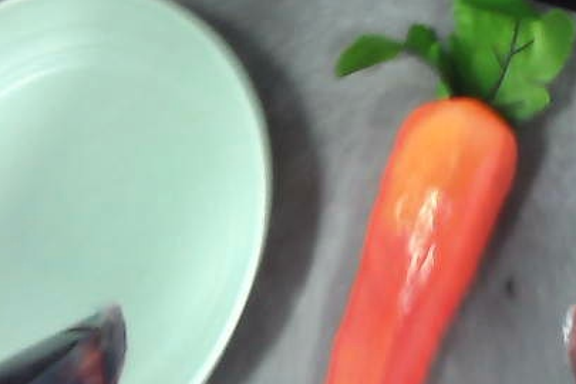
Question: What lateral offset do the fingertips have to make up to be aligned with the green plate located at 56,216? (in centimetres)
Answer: Estimate: 12.1 cm to the left.

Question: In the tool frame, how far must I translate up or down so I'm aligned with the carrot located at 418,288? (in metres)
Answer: It's 0.025 m down.

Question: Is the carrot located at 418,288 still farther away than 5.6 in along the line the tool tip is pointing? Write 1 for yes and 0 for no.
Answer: 0

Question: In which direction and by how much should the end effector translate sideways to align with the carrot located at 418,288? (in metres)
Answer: Around 0.021 m to the right.

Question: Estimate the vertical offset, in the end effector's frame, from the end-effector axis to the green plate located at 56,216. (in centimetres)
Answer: Move the gripper 3.0 cm down.

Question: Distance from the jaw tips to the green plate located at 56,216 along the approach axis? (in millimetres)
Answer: Approx. 130 mm.

